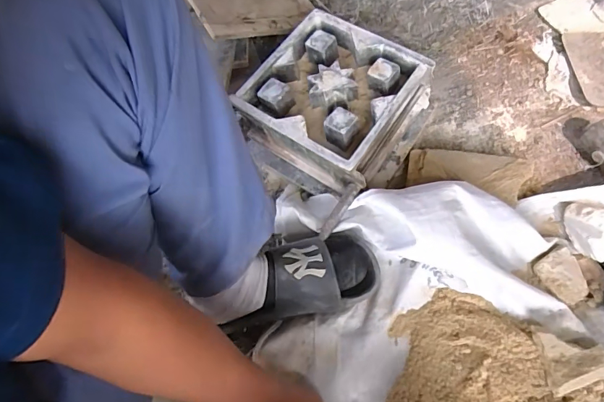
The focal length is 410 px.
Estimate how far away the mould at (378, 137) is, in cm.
67.2
